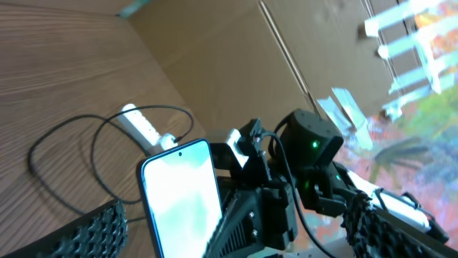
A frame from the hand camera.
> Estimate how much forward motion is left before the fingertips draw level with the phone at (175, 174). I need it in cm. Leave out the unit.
7.4
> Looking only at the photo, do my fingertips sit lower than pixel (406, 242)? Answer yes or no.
no
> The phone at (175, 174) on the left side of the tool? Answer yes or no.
yes
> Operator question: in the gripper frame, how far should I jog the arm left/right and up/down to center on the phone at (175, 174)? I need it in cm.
left by 4.1, down by 3.7
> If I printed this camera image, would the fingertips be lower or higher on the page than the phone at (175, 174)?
lower
